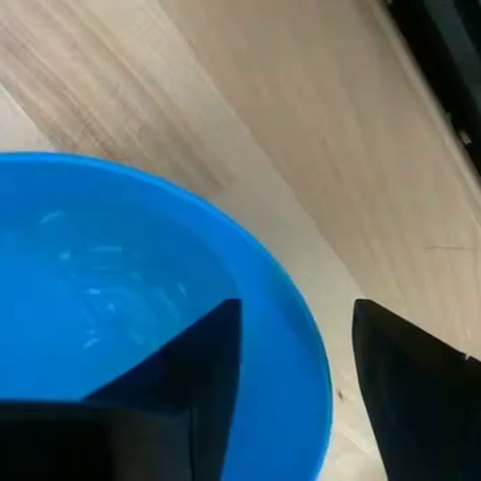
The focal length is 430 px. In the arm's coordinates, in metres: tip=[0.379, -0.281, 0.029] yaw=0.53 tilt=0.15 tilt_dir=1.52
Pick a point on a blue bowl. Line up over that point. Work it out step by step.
Blue bowl: pixel (23, 266)
Going straight down, the gripper lands at: (279, 287)
Offset right in the picture ~ -0.072 m
Offset up in the picture ~ 0.012 m
Picture right, in the arm's axes = (cos(yaw), sin(yaw)) = (cos(0.53), sin(0.53)) = (0.863, 0.506)
Picture up, in the arm's axes = (-sin(yaw), cos(yaw)) = (-0.506, 0.863)
Move = offset right * picture right + offset up * picture up = -0.072 * (0.863, 0.506) + 0.012 * (-0.506, 0.863) = (-0.068, -0.026) m
Goal = tip + move = (0.379, -0.281) + (-0.068, -0.026) = (0.311, -0.307) m
Length of the move = sqrt((-0.068)**2 + (-0.026)**2) = 0.073 m
Already lined up (within 0.02 m)? 0.073 >= 0.02, so no
